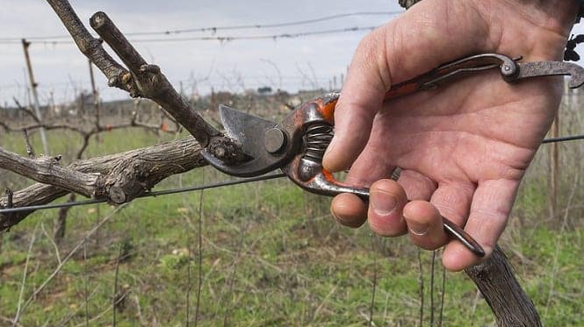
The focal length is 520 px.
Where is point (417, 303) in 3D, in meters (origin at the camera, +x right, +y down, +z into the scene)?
(0.91, 1.02, 3.81)

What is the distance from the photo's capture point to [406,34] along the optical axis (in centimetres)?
144

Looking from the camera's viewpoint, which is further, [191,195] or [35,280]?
[191,195]

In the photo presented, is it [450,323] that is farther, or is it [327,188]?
[450,323]

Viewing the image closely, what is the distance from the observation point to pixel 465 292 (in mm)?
4192

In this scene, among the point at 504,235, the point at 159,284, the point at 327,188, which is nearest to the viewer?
the point at 327,188

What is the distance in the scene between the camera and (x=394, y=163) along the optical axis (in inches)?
64.5

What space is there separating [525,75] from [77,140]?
10424 mm

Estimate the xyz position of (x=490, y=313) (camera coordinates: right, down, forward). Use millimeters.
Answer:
(1437, 1088, 3825)

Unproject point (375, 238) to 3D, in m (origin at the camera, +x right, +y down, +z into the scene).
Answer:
(0.82, 0.74, 5.18)

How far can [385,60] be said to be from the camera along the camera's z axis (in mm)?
1436

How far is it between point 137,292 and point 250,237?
4.95 feet

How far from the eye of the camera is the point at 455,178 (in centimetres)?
154

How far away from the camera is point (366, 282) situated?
4467mm

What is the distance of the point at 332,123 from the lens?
148 centimetres

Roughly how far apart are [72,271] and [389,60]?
4472 mm

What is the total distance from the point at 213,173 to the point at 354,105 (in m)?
6.00

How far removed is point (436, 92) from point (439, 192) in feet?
1.03

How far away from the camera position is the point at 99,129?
201 inches

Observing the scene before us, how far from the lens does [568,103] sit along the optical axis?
6.83 m

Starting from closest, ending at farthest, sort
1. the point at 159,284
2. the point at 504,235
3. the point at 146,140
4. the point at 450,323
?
1. the point at 450,323
2. the point at 159,284
3. the point at 504,235
4. the point at 146,140

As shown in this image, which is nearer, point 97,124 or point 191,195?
point 97,124

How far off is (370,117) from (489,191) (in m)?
0.40
